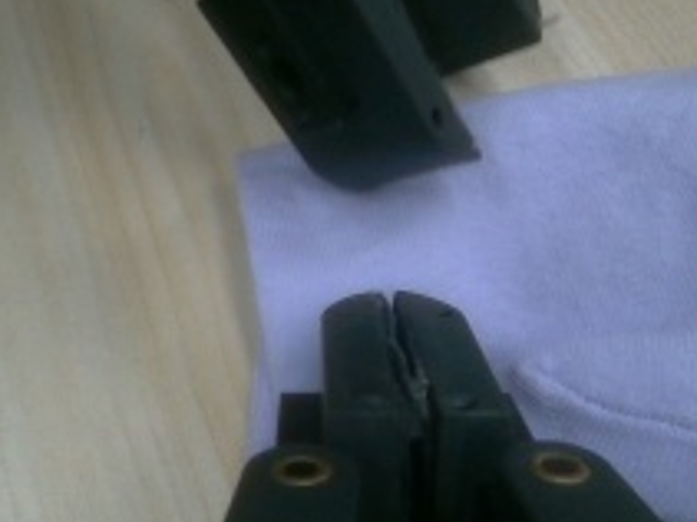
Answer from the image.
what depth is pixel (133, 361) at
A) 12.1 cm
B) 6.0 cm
A
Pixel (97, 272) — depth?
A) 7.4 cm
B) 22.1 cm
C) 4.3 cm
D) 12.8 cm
D
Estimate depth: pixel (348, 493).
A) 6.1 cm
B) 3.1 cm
A
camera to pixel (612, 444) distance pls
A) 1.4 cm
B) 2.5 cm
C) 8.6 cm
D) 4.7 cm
C
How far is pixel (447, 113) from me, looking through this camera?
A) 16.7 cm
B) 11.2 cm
B
